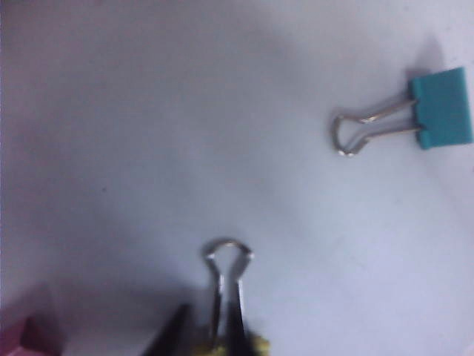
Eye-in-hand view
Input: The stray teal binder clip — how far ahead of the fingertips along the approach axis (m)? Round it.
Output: 0.05m
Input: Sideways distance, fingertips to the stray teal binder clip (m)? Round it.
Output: 0.07m to the right
